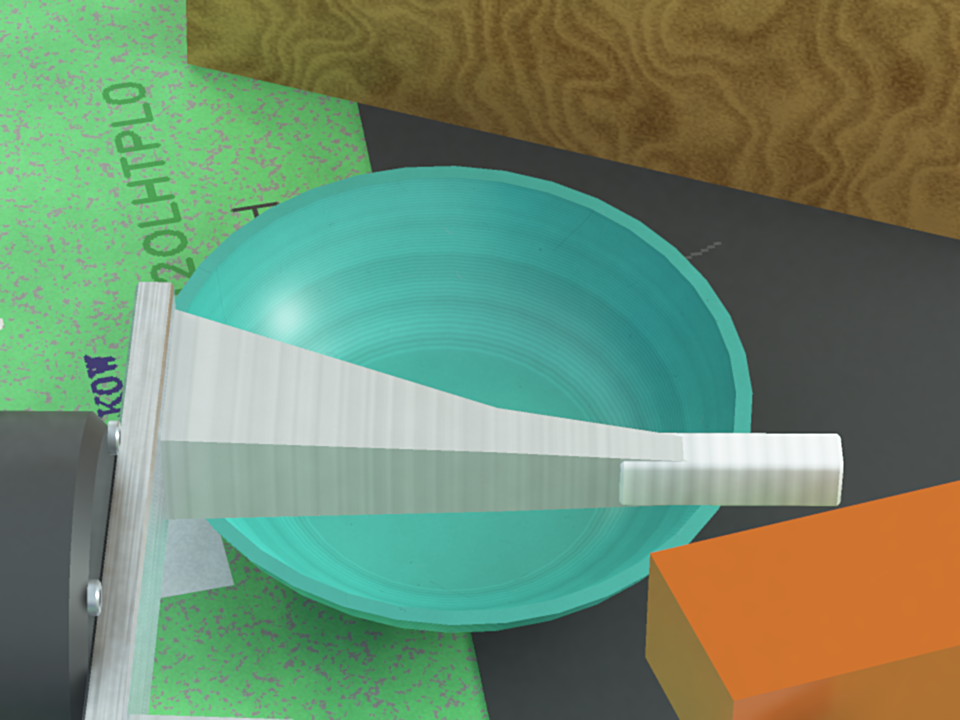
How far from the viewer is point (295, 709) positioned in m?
0.660

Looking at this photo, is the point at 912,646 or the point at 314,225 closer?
the point at 912,646

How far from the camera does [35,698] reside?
19.86 inches

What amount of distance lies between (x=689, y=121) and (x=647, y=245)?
1.88 inches

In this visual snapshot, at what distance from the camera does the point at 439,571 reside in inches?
26.63

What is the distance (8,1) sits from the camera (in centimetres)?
77.5

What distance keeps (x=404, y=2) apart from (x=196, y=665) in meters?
0.149

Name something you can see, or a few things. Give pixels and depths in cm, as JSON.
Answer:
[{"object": "bowl", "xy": [494, 335], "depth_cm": 71.2}]

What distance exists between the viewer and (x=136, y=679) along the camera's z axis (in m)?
0.513

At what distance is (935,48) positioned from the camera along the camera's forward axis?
27.81 inches

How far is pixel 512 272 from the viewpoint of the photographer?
71.2 centimetres

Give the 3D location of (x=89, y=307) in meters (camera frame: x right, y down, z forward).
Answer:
(-0.077, -0.010, 0.721)

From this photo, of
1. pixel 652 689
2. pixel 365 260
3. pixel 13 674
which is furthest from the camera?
pixel 365 260

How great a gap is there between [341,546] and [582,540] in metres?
0.045

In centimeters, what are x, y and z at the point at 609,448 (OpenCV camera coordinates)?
(1.9, 1.3, 55.2)

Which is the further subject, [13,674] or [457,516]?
[457,516]

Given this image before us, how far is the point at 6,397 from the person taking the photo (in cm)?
70.5

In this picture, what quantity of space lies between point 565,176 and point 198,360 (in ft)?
0.652
